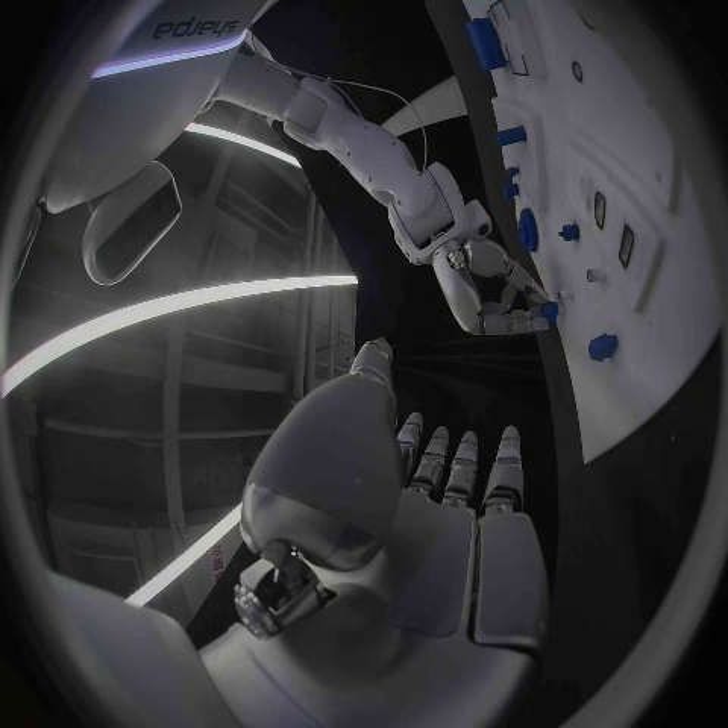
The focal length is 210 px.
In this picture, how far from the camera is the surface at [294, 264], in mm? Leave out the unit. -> 2740
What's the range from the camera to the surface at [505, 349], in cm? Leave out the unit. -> 86.0
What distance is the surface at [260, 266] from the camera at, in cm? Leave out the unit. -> 224.7
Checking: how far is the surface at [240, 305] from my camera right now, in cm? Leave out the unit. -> 208.9
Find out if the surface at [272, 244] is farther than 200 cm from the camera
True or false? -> true
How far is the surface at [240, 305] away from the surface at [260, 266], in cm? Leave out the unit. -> 47.5
